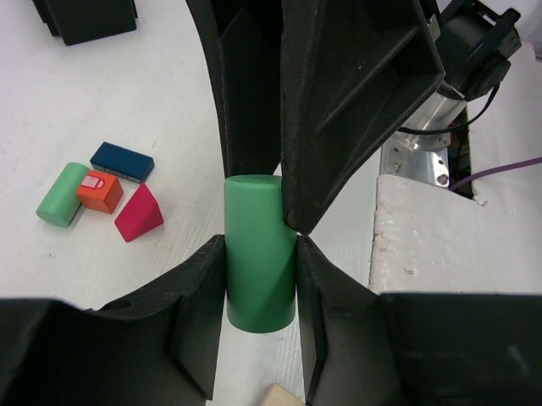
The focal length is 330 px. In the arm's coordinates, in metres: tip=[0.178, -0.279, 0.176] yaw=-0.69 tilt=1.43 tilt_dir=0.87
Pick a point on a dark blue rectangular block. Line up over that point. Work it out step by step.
Dark blue rectangular block: at (119, 161)
Going straight down, the gripper lands at: (258, 260)
Error right in the image ≈ -0.148 m
Error up in the image ≈ 0.179 m
Image right, in the arm's axes = (cos(yaw), sin(yaw)) = (cos(-0.69), sin(-0.69)) = (0.771, -0.637)
Image up, in the arm's axes = (-sin(yaw), cos(yaw)) = (0.637, 0.771)
Move = error right * image right + error up * image up = -0.148 * (0.771, -0.637) + 0.179 * (0.637, 0.771) = (0.000, 0.232) m
Goal = tip + move = (0.178, -0.279) + (0.000, 0.232) = (0.178, -0.047) m
Distance to move = sqrt(0.000^2 + 0.232^2) = 0.232 m
Lined up already (within 0.02 m)? 0.232 >= 0.02, so no
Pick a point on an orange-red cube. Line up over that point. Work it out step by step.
Orange-red cube: at (100, 192)
Going straight down, the gripper lands at: (258, 260)
Error right in the image ≈ -0.149 m
Error up in the image ≈ 0.127 m
Image right, in the arm's axes = (cos(yaw), sin(yaw)) = (cos(-0.69), sin(-0.69)) = (0.771, -0.637)
Image up, in the arm's axes = (-sin(yaw), cos(yaw)) = (0.637, 0.771)
Move = error right * image right + error up * image up = -0.149 * (0.771, -0.637) + 0.127 * (0.637, 0.771) = (-0.034, 0.193) m
Goal = tip + move = (0.178, -0.279) + (-0.034, 0.193) = (0.144, -0.086) m
Distance to move = sqrt((-0.034)^2 + 0.193^2) = 0.196 m
Lined up already (within 0.02 m)? 0.196 >= 0.02, so no
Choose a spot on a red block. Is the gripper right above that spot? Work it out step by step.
Red block: at (140, 216)
Going straight down, the gripper lands at: (258, 260)
Error right in the image ≈ -0.109 m
Error up in the image ≈ 0.108 m
Image right, in the arm's axes = (cos(yaw), sin(yaw)) = (cos(-0.69), sin(-0.69)) = (0.771, -0.637)
Image up, in the arm's axes = (-sin(yaw), cos(yaw)) = (0.637, 0.771)
Move = error right * image right + error up * image up = -0.109 * (0.771, -0.637) + 0.108 * (0.637, 0.771) = (-0.015, 0.153) m
Goal = tip + move = (0.178, -0.279) + (-0.015, 0.153) = (0.163, -0.126) m
Distance to move = sqrt((-0.015)^2 + 0.153^2) = 0.154 m
Lined up (within 0.02 m)? 0.154 >= 0.02, so no
